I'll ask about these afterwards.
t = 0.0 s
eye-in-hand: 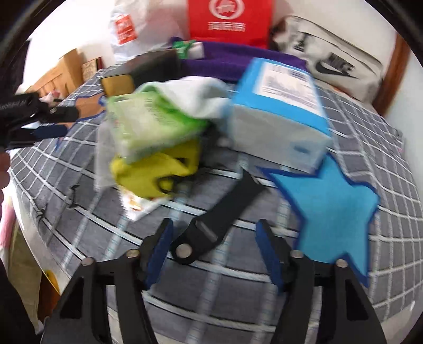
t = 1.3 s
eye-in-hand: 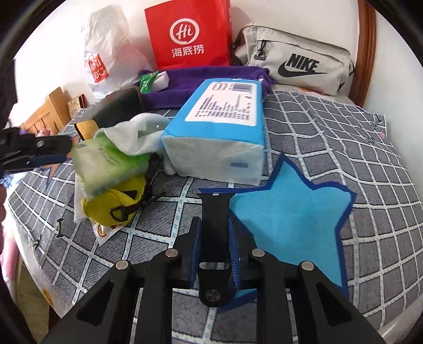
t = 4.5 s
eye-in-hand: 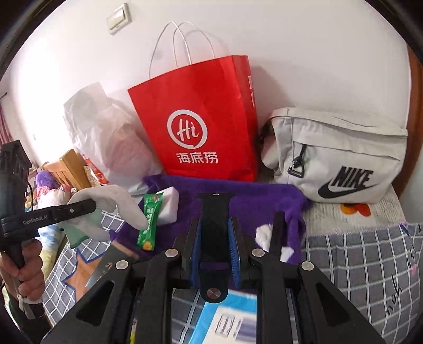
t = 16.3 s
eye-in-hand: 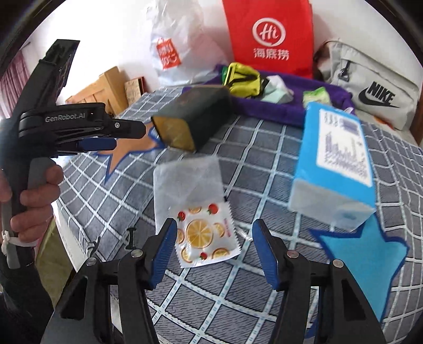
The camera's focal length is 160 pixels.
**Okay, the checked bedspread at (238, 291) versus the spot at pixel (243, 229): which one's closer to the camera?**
The checked bedspread at (238, 291)

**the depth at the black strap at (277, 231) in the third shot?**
25.5 centimetres

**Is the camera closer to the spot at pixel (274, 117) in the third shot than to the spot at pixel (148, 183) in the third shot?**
Yes

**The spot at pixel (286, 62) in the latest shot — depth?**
31.4 centimetres

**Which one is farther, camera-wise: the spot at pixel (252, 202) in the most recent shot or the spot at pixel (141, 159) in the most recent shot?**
The spot at pixel (141, 159) in the most recent shot

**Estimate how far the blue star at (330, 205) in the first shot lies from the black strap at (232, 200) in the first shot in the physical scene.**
9.4 centimetres

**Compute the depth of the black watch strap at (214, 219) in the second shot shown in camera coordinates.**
12.1 centimetres

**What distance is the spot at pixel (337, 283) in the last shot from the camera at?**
4.4 centimetres

